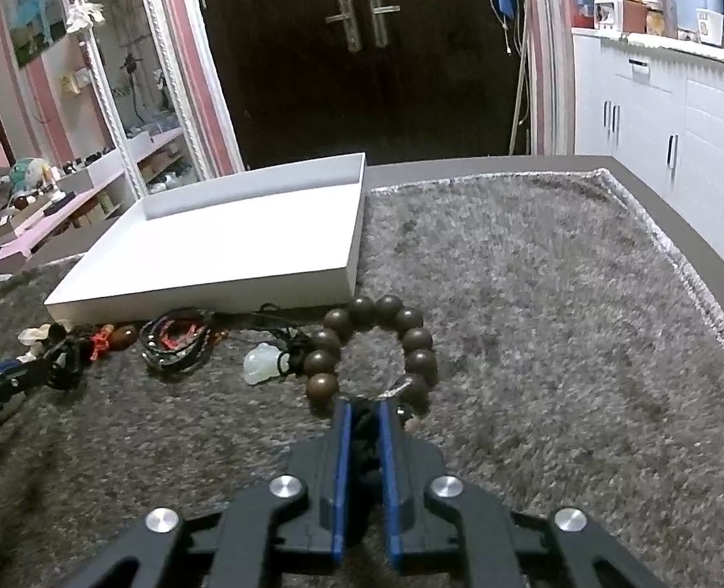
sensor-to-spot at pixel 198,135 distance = 1.53 metres
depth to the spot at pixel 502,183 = 0.42 metres
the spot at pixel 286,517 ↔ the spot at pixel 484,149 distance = 1.97 metres
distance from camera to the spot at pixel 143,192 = 1.66 metres
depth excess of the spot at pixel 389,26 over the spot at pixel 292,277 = 1.19 metres
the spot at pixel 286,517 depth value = 0.07 metres
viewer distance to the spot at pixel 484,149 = 1.79 metres
